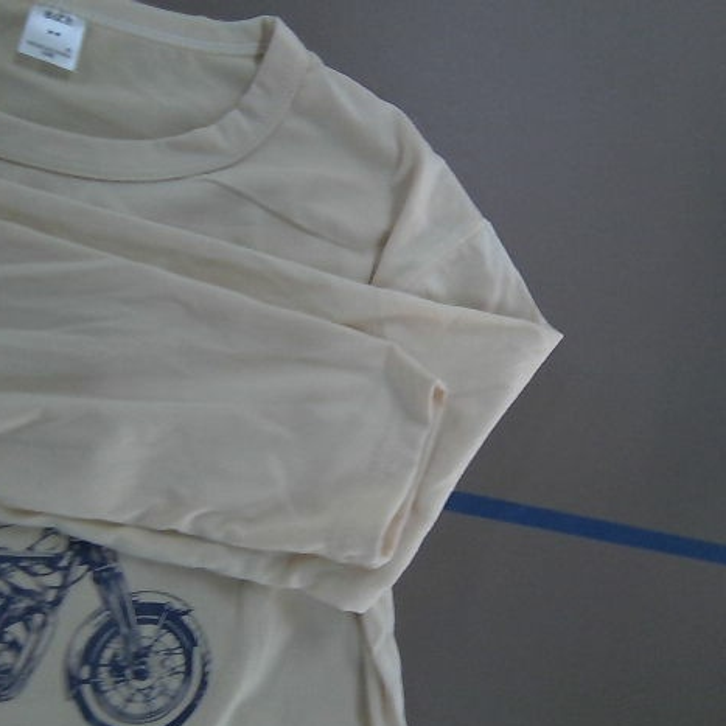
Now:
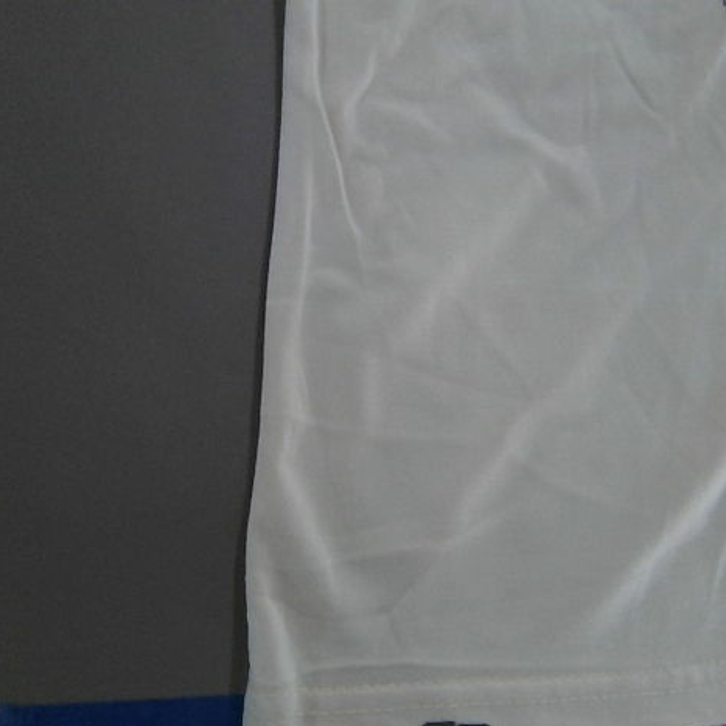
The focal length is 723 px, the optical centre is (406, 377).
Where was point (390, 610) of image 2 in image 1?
out of view
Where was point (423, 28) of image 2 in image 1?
out of view
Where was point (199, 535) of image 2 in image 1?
out of view
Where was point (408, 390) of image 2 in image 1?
out of view
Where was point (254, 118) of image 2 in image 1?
out of view
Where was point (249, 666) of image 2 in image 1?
out of view
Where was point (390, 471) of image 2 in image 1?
out of view
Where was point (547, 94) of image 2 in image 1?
out of view
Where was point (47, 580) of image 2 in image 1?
out of view
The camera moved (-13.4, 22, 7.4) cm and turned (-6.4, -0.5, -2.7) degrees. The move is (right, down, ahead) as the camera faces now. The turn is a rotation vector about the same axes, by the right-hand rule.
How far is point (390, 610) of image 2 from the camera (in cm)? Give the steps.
Same point in image 1: out of view, so can't triangulate
Depth by eye: about 20.2 cm
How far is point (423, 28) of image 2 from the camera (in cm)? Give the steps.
Same point in image 1: out of view, so can't triangulate
Depth by eye: about 21.6 cm
